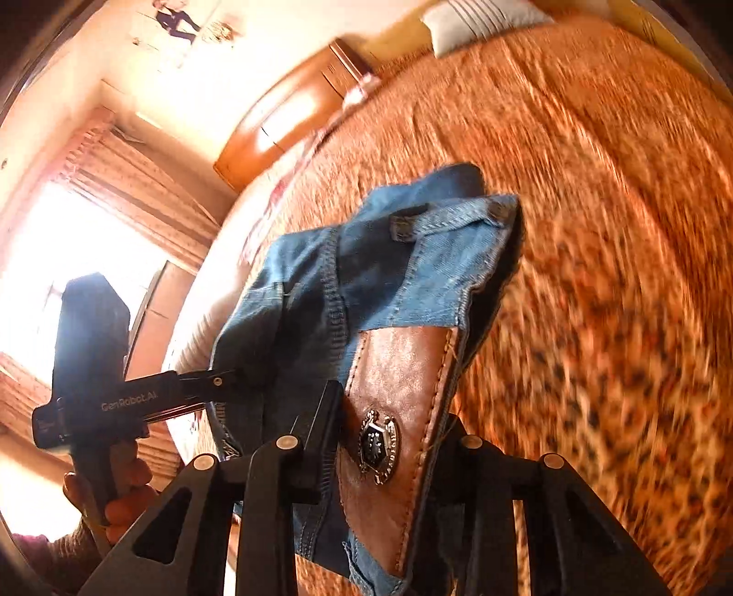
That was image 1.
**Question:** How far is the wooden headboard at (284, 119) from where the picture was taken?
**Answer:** 1.59 meters

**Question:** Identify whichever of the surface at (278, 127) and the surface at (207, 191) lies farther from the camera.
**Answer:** the surface at (207, 191)

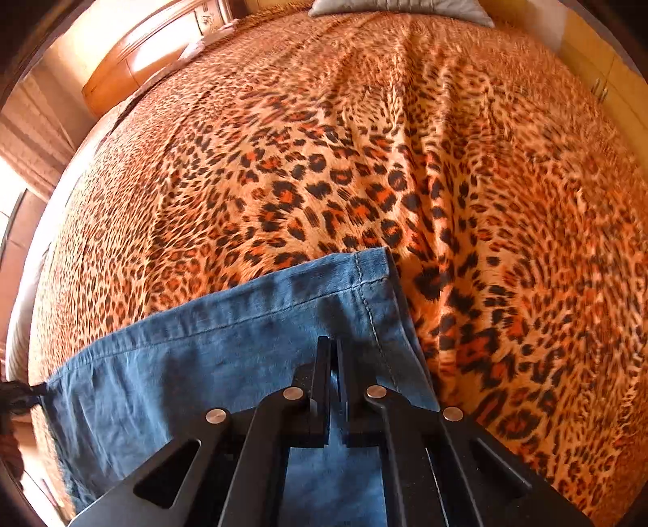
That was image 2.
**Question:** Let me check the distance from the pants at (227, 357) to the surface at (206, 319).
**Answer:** 0.03 meters

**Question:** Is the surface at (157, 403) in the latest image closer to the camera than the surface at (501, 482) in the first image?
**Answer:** no

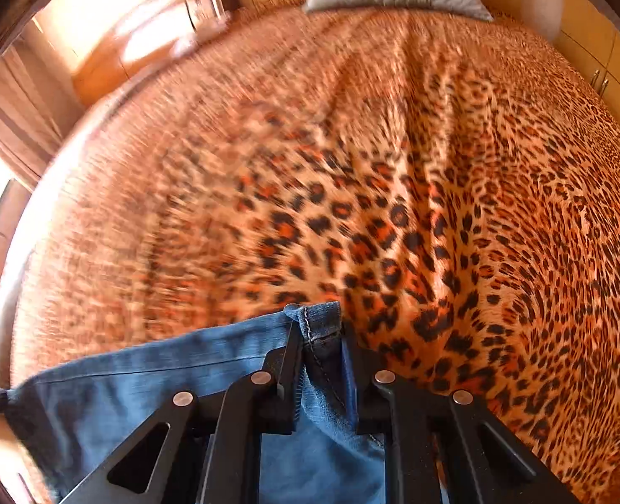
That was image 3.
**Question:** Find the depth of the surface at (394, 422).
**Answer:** 0.06 meters

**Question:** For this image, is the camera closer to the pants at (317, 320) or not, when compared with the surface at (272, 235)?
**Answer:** yes

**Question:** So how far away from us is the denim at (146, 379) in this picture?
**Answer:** 0.14 meters

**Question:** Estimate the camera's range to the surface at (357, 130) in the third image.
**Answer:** 0.22 meters

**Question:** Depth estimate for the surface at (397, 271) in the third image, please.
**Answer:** 0.15 meters

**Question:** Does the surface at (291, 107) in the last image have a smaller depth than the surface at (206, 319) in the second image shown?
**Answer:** no

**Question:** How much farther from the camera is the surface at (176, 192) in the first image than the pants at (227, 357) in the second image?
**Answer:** 1.63 meters

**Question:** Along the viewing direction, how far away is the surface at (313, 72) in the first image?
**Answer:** 1.28 meters

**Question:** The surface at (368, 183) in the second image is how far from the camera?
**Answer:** 0.17 meters

